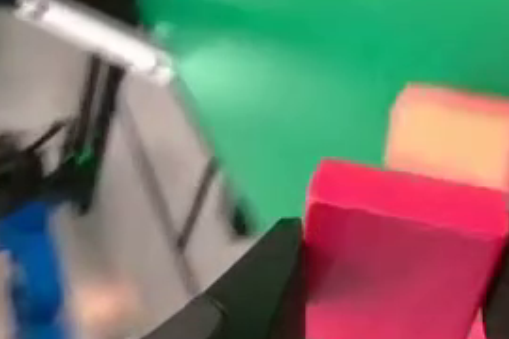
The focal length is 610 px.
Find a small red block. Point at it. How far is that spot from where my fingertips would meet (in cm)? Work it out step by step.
Where the fingertips would meet: pixel (380, 238), depth ≈ 10.9 cm
Small red block: pixel (406, 230), depth ≈ 8.9 cm
Ahead = object depth − fingertip depth = 8.9 − 10.9 = -2.0 cm
Right of the fingertips ≈ 0.2 cm
Down from the fingertips ≈ -0.5 cm
Distance = √(ahead² + right² + down²) = √((-2.0)² + 0.2² + (-0.5)²) = 2.1 cm
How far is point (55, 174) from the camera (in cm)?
65.9
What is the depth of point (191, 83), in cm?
47.5
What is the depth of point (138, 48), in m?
0.512
